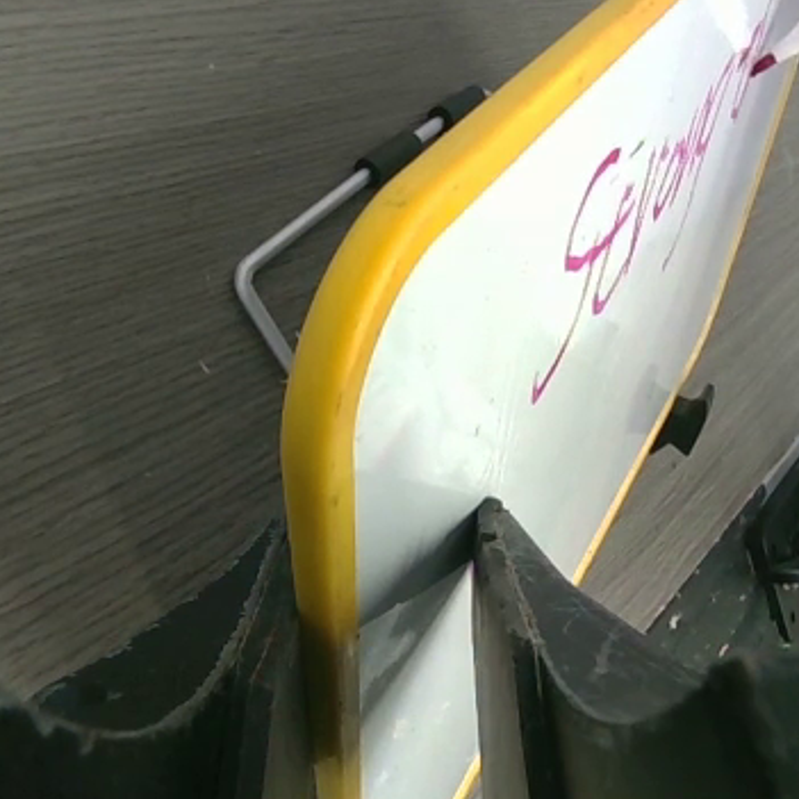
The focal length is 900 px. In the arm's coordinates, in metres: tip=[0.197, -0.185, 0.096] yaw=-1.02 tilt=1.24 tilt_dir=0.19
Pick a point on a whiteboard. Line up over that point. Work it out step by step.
Whiteboard: pixel (517, 301)
Spot straight below the gripper: (125, 546)
Error right in the image ≈ -0.016 m, after correcting for the viewing angle (in raw pixels, the point is right of the landing spot)
Error up in the image ≈ 0.025 m
Image right, in the arm's axes = (cos(yaw), sin(yaw)) = (cos(-1.02), sin(-1.02)) = (0.523, -0.852)
Image up, in the arm's axes = (-sin(yaw), cos(yaw)) = (0.852, 0.523)
Move = error right · image right + error up · image up = -0.016 · (0.523, -0.852) + 0.025 · (0.852, 0.523) = (0.013, 0.027) m
New position = tip + move = (0.197, -0.185) + (0.013, 0.027) = (0.210, -0.158) m
Length of the move = √(0.013² + 0.027²) = 0.030 m
Lined up to begin with (within 0.02 m)? 0.030 ≥ 0.02, so no
